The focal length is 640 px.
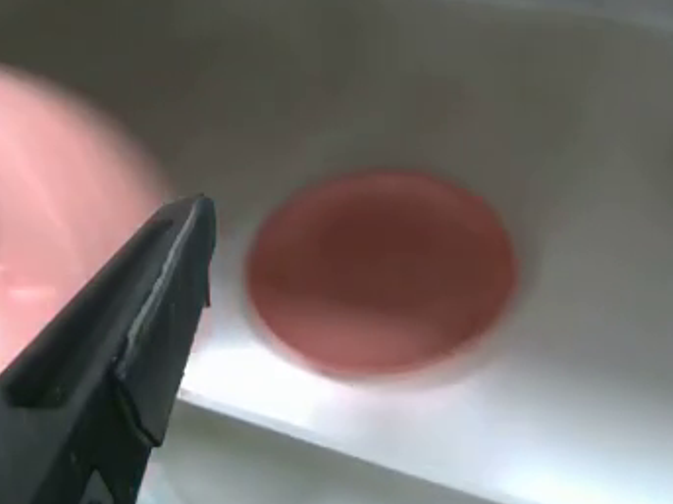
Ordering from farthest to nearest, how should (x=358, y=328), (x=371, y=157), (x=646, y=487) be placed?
(x=371, y=157), (x=358, y=328), (x=646, y=487)

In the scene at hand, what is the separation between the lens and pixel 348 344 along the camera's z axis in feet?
1.218

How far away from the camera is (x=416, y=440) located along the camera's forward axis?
12.83 inches

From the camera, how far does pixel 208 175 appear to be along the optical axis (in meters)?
0.502

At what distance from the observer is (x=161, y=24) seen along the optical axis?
66.7 centimetres

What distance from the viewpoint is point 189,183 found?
0.494 metres

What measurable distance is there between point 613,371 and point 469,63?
0.331 meters

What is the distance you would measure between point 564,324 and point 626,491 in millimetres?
103

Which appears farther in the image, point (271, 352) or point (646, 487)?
point (271, 352)

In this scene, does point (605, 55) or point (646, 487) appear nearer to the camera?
point (646, 487)

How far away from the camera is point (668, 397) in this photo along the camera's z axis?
1.065 ft

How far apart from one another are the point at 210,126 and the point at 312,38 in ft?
0.494

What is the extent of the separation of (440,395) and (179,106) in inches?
13.97

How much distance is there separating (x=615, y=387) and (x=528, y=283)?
8.6 centimetres

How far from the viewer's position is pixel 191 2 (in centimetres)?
68.7

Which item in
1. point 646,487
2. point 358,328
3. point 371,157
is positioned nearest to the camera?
point 646,487

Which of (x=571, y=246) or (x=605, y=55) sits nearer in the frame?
(x=571, y=246)

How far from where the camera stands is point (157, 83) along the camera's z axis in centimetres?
59.3

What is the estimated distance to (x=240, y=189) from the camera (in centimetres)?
48.9

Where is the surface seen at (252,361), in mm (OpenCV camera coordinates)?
(-47, 63, 377)

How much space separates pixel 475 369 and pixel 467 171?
0.181 meters

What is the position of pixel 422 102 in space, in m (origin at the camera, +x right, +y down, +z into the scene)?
(0.076, -0.129, 0.546)

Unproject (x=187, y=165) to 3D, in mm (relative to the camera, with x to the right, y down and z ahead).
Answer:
(-113, -67, 511)
